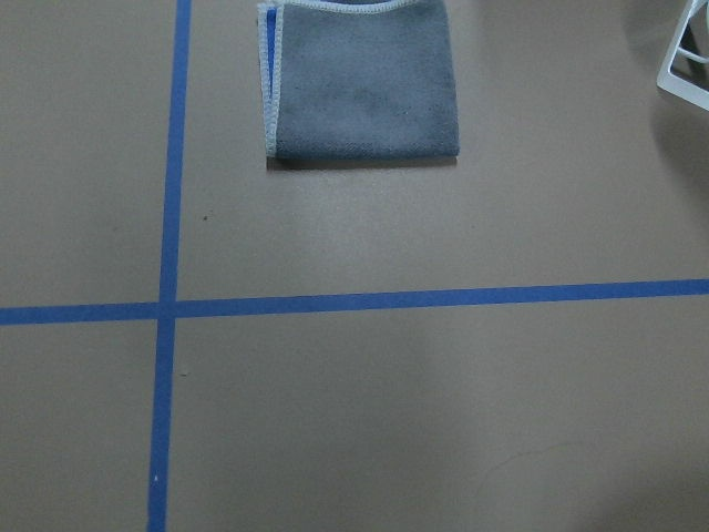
**Question:** From this vantage point, how far off is the surface at (79, 438)?
**Answer:** 28.0 cm

**Question:** The surface at (691, 476) is how far from the camera?
**Answer:** 29.7 cm

**Question:** From where this photo was taken, how far away is the surface at (149, 321)?
**Answer:** 29.9 cm

